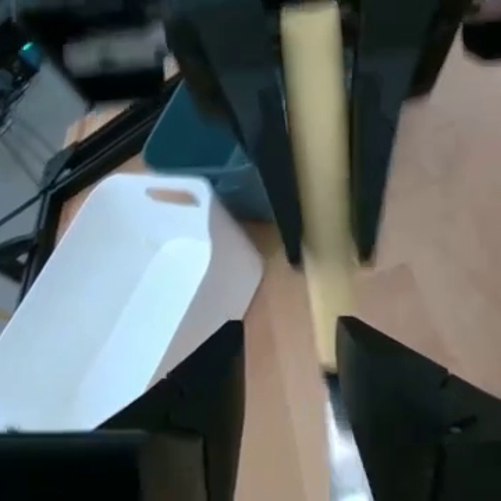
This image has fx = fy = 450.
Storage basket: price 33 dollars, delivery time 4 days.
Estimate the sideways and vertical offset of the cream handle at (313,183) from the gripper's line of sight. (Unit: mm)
9 mm right, 31 mm up
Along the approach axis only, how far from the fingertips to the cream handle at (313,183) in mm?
approximately 29 mm
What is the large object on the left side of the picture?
A white plastic bin
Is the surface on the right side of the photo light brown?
Yes, it is.
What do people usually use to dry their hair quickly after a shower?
A hair dryer
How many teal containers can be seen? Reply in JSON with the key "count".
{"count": 1}
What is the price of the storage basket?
The storage basket costs 33 dollars.
